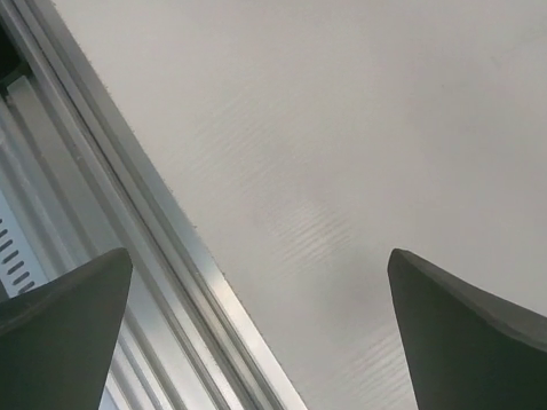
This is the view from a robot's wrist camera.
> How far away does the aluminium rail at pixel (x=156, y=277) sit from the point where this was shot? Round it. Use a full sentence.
The camera is separated from the aluminium rail at pixel (x=156, y=277) by 14 inches.
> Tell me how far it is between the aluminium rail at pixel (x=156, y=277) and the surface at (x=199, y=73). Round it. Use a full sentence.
Between the aluminium rail at pixel (x=156, y=277) and the surface at (x=199, y=73), the distance is 7 inches.
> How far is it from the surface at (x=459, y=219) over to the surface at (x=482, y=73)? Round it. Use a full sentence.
The vector from the surface at (x=459, y=219) to the surface at (x=482, y=73) has a length of 5 inches.
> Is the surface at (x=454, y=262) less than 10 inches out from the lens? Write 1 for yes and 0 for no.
0
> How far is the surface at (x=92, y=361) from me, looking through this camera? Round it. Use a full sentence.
The distance from the camera to the surface at (x=92, y=361) is 5 inches.
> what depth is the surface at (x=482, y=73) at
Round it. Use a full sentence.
The surface at (x=482, y=73) lies at roughly 14 inches from the camera.
